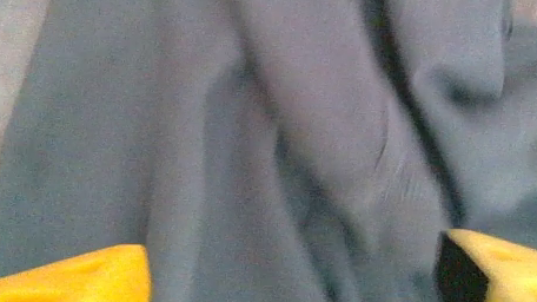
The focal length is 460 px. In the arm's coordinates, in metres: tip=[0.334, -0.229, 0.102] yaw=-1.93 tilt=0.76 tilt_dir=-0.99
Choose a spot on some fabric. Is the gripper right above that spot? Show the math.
Fabric: pixel (286, 83)
Spot straight below the gripper: (183, 212)
Error right in the image: about 0.032 m
Error up in the image: about 0.045 m
Image right, in the arm's axes = (cos(yaw), sin(yaw)) = (cos(-1.93), sin(-1.93)) = (-0.352, -0.936)
Image up, in the arm's axes = (-sin(yaw), cos(yaw)) = (0.936, -0.352)
Move = error right * image right + error up * image up = 0.032 * (-0.352, -0.936) + 0.045 * (0.936, -0.352) = (0.031, -0.046) m
Goal = tip + move = (0.334, -0.229) + (0.031, -0.046) = (0.365, -0.275) m
Length of the move = sqrt(0.031^2 + (-0.046)^2) = 0.055 m
Lined up (within 0.02 m)? 0.055 >= 0.02, so no
